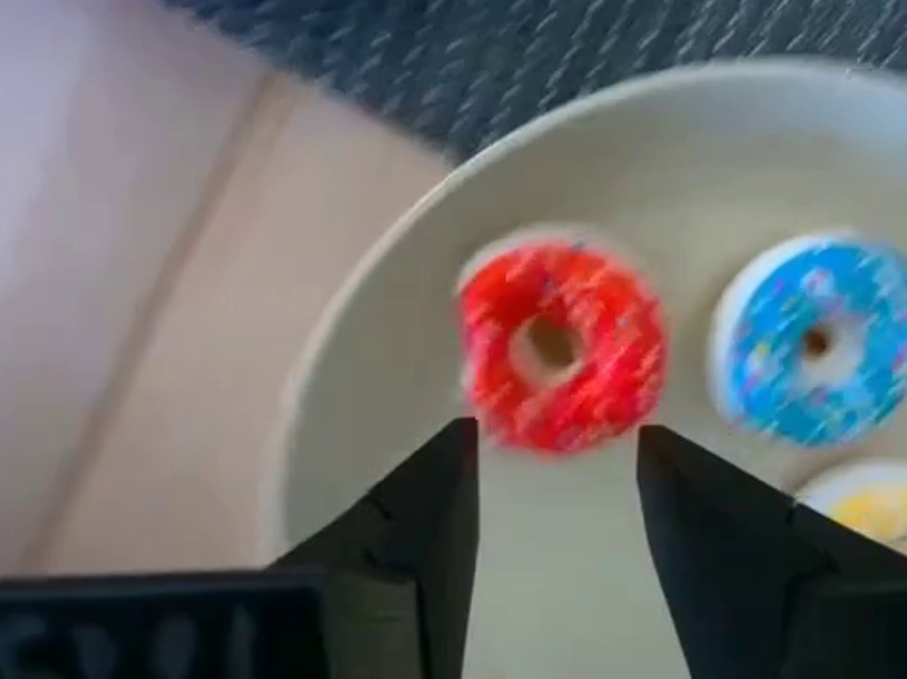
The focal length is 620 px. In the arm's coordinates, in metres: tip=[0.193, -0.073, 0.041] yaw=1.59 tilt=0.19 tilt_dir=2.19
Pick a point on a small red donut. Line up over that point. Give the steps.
Small red donut: pixel (554, 281)
Spot straight below the gripper: (542, 406)
Error right in the image: about 0.003 m
Error up in the image: about 0.027 m
Image right, in the arm's axes = (cos(yaw), sin(yaw)) = (cos(1.59), sin(1.59)) = (-0.019, 1.000)
Image up, in the arm's axes = (-sin(yaw), cos(yaw)) = (-1.000, -0.019)
Move = error right * image right + error up * image up = 0.003 * (-0.019, 1.000) + 0.027 * (-1.000, -0.019) = (-0.027, 0.002) m
Goal = tip + move = (0.193, -0.073) + (-0.027, 0.002) = (0.166, -0.071) m
Distance to move = sqrt((-0.027)^2 + 0.002^2) = 0.027 m
Lined up before the move (within 0.02 m)? 0.027 >= 0.02, so no
